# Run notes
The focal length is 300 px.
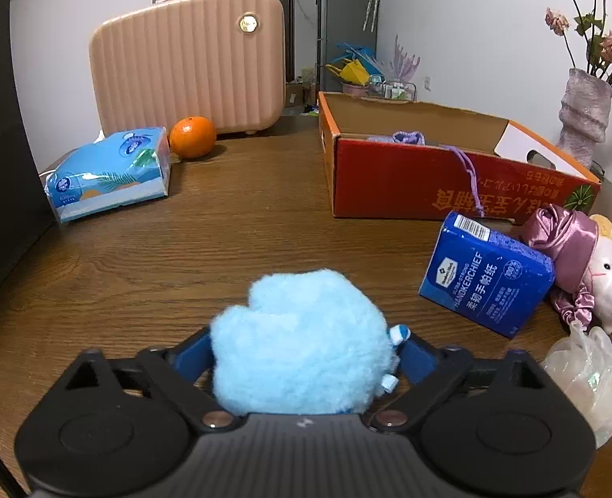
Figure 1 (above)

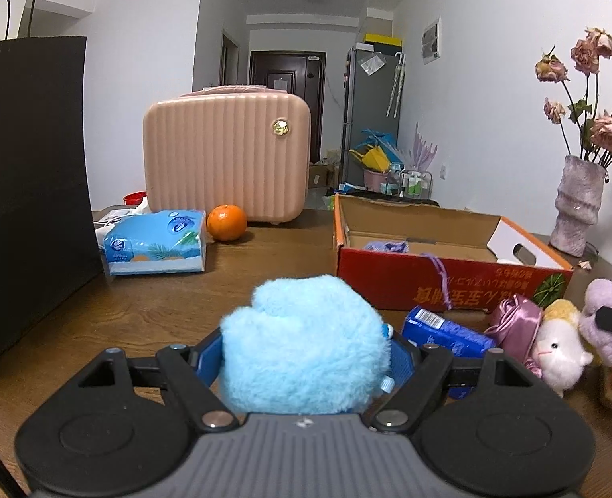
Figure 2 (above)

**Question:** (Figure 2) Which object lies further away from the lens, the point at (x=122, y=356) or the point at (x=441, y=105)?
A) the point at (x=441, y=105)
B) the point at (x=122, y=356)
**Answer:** A

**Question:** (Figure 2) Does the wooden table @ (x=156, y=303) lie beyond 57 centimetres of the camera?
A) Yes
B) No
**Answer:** B

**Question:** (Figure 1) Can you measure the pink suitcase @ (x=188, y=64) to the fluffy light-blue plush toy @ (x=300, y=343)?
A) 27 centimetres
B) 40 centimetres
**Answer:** B

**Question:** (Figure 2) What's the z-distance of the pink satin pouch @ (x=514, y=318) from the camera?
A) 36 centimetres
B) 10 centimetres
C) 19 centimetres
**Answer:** C

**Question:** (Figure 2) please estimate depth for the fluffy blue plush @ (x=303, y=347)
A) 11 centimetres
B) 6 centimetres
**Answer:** A

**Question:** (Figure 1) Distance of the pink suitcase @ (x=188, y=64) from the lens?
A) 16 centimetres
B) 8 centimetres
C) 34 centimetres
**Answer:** C

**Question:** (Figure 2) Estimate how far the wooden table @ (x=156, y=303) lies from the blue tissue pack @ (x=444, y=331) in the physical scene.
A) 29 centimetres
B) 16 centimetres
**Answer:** A

